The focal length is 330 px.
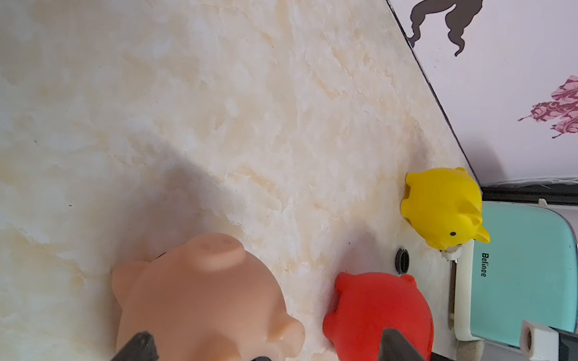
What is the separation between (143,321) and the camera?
174 millimetres

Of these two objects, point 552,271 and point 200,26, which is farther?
point 552,271

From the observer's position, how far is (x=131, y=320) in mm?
179

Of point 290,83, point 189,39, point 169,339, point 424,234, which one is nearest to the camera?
point 169,339

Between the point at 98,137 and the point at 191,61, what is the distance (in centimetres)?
9.6

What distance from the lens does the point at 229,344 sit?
0.544 ft

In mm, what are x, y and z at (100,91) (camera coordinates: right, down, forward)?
(-127, -57, 212)

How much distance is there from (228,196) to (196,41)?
12.6cm

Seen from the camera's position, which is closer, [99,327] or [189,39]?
[99,327]

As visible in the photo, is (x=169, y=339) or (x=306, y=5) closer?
(x=169, y=339)

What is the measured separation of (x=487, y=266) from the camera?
0.699 m

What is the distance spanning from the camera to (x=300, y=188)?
14.51 inches

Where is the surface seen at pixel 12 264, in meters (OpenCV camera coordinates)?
(-0.158, 0.044, 0.180)

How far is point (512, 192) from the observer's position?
0.960m

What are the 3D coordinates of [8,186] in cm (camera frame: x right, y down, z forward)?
(-15.9, 0.3, 17.7)

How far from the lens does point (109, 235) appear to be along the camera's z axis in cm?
21.9

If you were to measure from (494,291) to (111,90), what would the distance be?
0.736 meters

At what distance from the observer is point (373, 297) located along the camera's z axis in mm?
375

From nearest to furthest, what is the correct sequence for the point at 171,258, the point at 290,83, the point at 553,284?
the point at 171,258 < the point at 290,83 < the point at 553,284

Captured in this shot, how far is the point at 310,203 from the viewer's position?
1.252 ft

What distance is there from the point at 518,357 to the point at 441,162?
393mm

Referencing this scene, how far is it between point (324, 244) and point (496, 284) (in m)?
0.466

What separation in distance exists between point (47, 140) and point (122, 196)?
5.6cm
